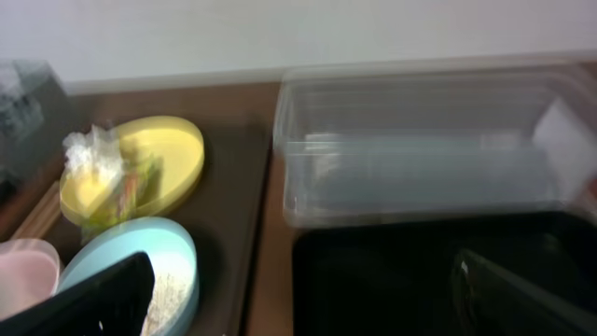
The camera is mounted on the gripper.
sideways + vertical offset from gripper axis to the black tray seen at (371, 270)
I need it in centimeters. 7.1 cm right and 13.7 cm down
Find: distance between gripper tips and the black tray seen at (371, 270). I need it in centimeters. 21.4 cm
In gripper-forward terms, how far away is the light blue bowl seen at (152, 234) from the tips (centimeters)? 16.7 cm
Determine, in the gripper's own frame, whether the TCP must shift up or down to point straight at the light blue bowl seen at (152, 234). down
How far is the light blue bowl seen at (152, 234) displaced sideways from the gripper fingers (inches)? 5.5 in left
